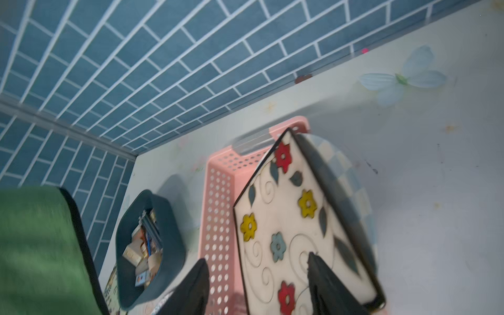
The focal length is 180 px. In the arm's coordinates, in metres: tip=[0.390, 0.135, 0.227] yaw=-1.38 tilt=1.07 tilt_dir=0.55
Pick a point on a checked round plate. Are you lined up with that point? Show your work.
Checked round plate: pixel (351, 174)
Spot straight below the gripper: (335, 266)
Offset right in the picture ~ 0.053 m
Offset up in the picture ~ 0.078 m
Picture right, in the arm's axes = (cos(yaw), sin(yaw)) = (cos(-1.38), sin(-1.38)) = (0.190, -0.982)
Picture up, in the arm's axes = (-sin(yaw), cos(yaw)) = (0.982, 0.190)
Move = offset right * picture right + offset up * picture up = 0.053 * (0.190, -0.982) + 0.078 * (0.982, 0.190) = (0.087, -0.037) m
Goal = tip + move = (0.390, 0.135) + (0.087, -0.037) = (0.477, 0.098) m
Length of the move = sqrt(0.087**2 + (-0.037)**2) = 0.095 m
Lined up (within 0.02 m)? 0.095 >= 0.02, so no
